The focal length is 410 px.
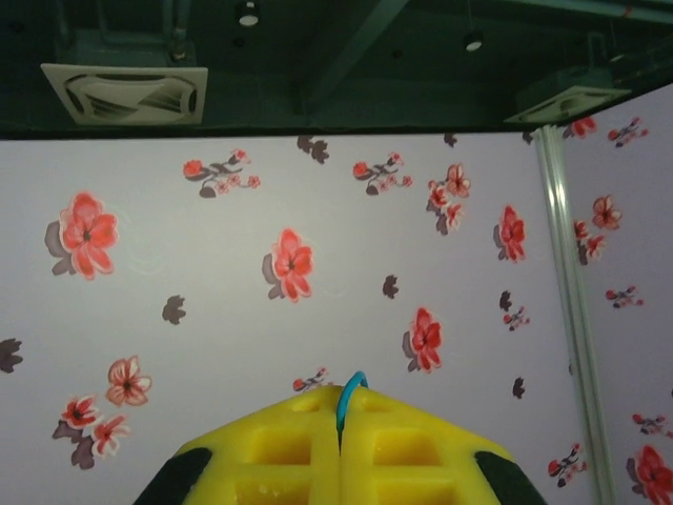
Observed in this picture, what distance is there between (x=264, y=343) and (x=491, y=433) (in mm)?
486

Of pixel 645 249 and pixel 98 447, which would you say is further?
pixel 645 249

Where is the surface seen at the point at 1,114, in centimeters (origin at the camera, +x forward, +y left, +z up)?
(83.8, 68.6, 28.2)

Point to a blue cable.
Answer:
(352, 384)

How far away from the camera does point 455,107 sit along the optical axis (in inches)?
45.27

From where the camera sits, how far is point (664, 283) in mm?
734

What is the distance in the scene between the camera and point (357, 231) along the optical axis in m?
0.73

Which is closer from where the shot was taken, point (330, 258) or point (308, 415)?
point (308, 415)

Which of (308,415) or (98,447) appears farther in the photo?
(98,447)

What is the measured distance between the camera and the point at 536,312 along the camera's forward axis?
2.836 ft

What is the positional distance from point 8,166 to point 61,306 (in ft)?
0.64

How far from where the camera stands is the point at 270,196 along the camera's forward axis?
676 millimetres

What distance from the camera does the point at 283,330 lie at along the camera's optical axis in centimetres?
66.3

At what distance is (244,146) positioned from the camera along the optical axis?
26.23 inches

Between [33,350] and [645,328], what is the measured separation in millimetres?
1003

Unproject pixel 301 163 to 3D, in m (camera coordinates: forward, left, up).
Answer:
(0.701, 0.060, 0.150)

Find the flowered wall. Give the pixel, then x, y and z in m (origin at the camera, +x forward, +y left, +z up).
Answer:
(317,210), at (0.704, 0.033, 0.070)

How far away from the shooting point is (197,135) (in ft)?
2.14

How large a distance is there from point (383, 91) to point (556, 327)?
0.70 meters
